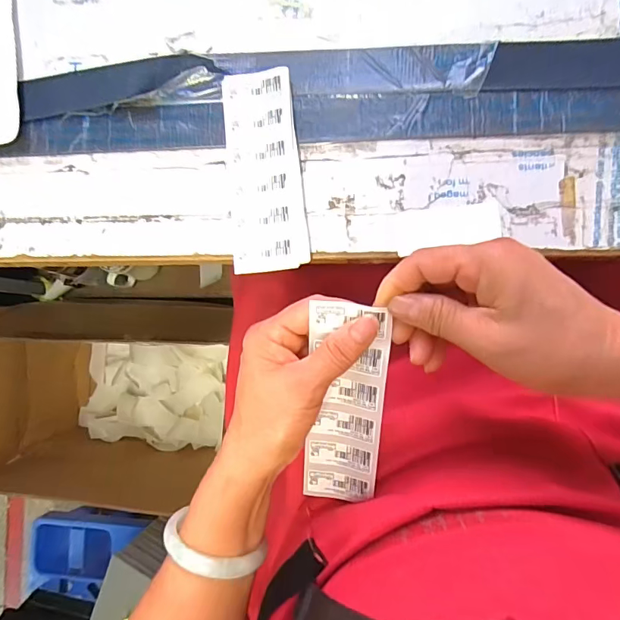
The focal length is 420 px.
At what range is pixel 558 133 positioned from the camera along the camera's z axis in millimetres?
316

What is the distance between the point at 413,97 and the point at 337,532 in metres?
0.326

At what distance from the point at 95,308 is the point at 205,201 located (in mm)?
697

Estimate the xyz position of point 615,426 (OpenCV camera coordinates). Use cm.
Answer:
(20.7, 7.9, 28.7)

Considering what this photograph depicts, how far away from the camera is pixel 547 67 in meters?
0.319

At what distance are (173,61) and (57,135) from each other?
0.119 m

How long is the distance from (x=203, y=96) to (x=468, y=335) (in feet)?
0.937

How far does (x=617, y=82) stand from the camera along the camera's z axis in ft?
1.020

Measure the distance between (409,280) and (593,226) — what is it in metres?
0.170

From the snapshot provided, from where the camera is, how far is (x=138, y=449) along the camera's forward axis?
1119mm

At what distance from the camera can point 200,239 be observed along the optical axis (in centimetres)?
34.6

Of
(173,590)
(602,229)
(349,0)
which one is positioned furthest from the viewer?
(349,0)

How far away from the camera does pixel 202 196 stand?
346 mm

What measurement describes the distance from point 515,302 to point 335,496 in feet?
0.627

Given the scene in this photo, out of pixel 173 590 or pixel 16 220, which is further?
pixel 16 220

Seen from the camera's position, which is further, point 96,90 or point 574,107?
point 96,90

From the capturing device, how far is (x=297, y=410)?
0.800 feet

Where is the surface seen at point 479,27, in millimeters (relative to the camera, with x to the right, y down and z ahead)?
(130, -217, 326)

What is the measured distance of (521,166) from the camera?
319mm

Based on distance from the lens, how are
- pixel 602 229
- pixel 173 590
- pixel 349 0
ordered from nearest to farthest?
1. pixel 173 590
2. pixel 602 229
3. pixel 349 0

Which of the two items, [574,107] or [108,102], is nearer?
[574,107]

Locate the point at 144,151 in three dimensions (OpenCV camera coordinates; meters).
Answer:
(-0.140, -0.133, 0.358)

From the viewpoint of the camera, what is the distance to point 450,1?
1.084ft
